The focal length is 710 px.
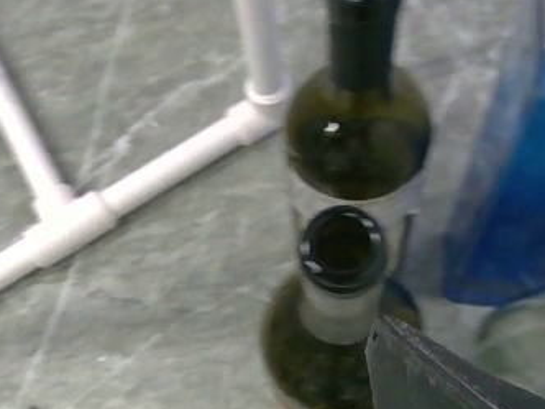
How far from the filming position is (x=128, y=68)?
2.047ft

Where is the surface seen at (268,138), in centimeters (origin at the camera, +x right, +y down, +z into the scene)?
(-0.5, -5.2, 58.1)

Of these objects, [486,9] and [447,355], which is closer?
[447,355]

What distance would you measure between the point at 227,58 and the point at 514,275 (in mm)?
302

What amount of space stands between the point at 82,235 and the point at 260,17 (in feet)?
0.69

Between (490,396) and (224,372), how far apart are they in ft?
1.36

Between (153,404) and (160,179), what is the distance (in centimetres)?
17.0

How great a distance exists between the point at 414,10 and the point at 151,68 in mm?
227

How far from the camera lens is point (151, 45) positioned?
2.075ft

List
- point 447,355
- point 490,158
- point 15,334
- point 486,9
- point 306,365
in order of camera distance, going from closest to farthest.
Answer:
1. point 447,355
2. point 306,365
3. point 490,158
4. point 15,334
5. point 486,9

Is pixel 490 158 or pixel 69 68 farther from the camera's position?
pixel 69 68

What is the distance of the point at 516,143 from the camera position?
319mm

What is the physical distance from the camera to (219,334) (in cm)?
51.4

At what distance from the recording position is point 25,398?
504mm

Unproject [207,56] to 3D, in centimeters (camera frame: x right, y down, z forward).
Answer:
(-5.8, -12.7, 62.2)

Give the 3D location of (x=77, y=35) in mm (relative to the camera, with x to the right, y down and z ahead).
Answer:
(-180, -155, 645)

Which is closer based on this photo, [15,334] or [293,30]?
[15,334]

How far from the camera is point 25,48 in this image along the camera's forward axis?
0.65m

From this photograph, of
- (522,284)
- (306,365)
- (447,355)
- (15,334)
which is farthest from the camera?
(15,334)

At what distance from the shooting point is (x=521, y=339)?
0.33 meters

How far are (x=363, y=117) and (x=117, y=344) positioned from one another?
280 millimetres

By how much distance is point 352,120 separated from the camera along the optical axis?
0.33 metres

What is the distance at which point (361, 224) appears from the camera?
22.5cm
